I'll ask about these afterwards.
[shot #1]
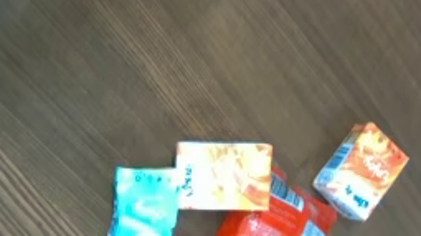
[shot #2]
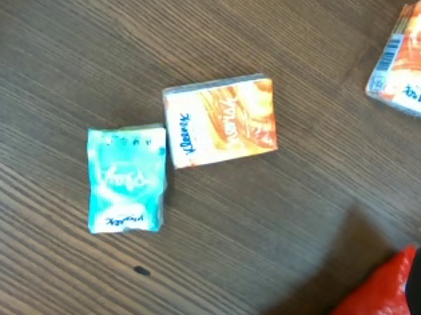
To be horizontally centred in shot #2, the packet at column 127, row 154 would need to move right.
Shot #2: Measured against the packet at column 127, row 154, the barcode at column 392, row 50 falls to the right in the image.
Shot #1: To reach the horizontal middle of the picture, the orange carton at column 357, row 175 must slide left.
